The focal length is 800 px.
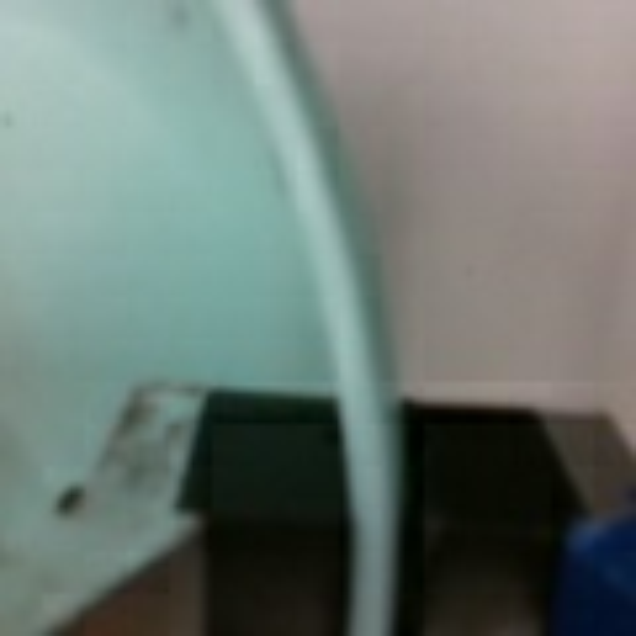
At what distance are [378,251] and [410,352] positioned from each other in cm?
3.6

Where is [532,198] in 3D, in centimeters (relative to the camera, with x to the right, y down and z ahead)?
(6.0, -4.6, 25.6)

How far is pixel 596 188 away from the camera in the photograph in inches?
10.06

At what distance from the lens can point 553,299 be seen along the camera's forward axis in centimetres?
26.5

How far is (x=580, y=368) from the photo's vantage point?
27.4cm

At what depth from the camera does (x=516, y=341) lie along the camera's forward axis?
0.887 feet

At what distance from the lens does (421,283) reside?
0.27 meters

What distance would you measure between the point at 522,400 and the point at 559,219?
0.06 metres

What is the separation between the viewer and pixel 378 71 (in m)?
0.25

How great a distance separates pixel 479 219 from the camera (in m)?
0.26

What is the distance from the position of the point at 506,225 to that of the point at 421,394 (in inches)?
2.54

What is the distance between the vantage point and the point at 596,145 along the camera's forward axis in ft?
0.83

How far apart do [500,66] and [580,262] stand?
0.07 m

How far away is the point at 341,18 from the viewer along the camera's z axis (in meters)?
0.24

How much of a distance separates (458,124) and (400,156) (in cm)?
2.1

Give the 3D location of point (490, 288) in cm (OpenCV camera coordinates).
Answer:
(4.8, -1.8, 26.4)

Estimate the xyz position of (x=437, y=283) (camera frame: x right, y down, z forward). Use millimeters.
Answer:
(31, -20, 265)
